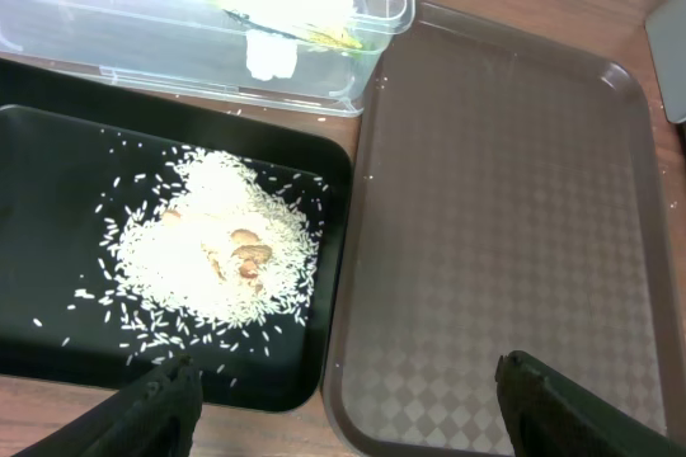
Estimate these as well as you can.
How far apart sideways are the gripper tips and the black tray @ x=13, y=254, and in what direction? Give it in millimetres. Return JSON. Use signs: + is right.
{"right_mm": -216}

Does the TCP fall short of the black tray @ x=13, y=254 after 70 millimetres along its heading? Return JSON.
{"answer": true}

